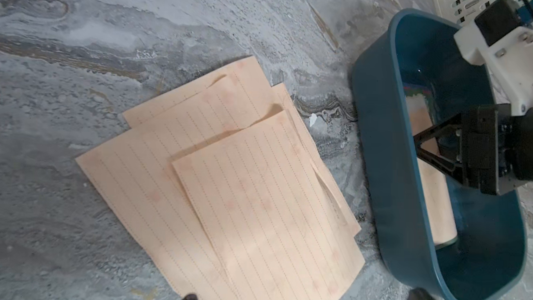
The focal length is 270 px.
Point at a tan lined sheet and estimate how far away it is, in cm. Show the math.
Position in the image: (294, 261)
Opposite edges: (223, 262), (332, 208)
Size in pixels = √((332 − 223)² + (262 − 208)²) = 122 px
Actual size ≈ 9.4 cm
Depth = focal length × actual size ÷ size in pixels = 270 × 9.4 ÷ 122 = 20.8 cm
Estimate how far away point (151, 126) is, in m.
0.176
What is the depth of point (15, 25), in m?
0.151
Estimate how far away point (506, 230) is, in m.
0.283
